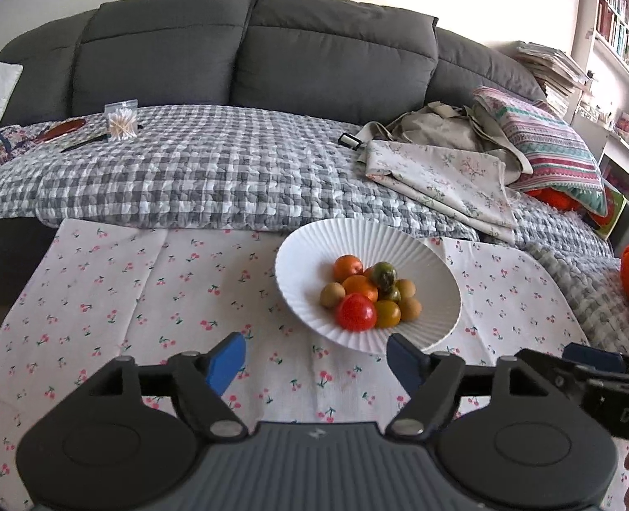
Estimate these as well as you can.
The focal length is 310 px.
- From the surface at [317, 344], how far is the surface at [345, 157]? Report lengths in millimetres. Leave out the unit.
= 374
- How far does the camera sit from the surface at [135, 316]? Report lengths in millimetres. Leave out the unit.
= 281
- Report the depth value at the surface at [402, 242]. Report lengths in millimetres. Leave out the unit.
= 398
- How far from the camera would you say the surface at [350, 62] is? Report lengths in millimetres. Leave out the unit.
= 743
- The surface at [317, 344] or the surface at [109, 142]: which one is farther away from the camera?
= surface at [109, 142]
